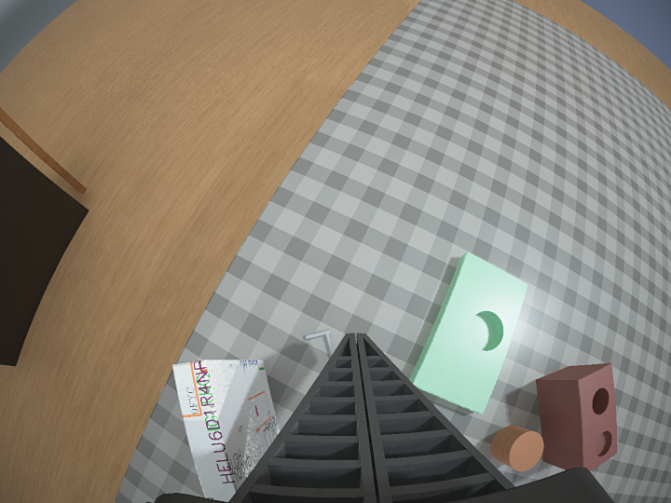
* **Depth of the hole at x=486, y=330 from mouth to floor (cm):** 1.1
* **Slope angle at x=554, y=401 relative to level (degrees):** 90
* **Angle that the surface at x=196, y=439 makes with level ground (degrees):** 0
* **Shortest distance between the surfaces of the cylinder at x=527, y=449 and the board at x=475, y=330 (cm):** 2.6
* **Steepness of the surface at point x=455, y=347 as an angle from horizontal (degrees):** 0
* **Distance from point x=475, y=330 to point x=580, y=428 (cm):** 10.2
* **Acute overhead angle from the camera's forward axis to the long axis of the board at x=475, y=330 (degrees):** 24
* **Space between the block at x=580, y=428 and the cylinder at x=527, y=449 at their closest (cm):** 1.7
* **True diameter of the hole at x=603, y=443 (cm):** 1.8
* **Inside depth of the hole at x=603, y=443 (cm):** 0.5
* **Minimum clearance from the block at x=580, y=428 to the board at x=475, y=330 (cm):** 3.9
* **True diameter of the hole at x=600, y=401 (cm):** 1.8
